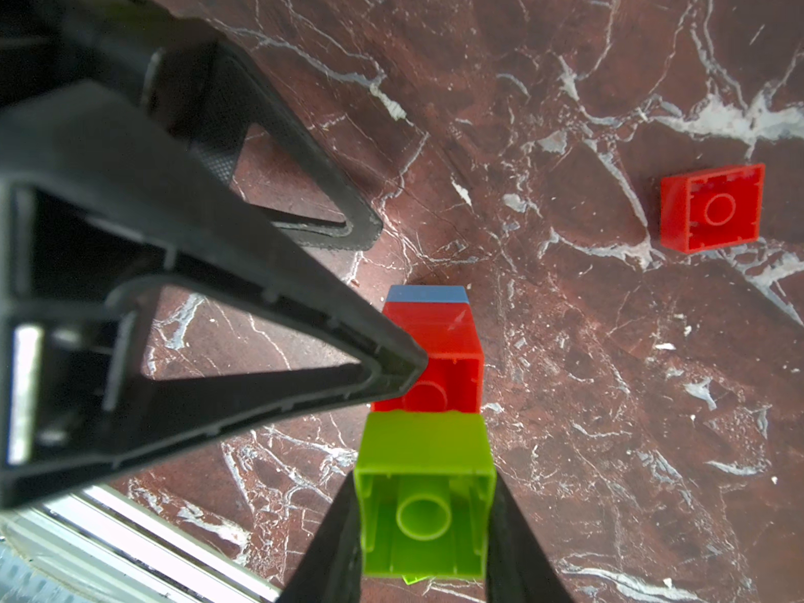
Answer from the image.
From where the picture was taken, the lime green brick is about 7.6 cm away.
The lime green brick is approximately 3.3 cm in width.
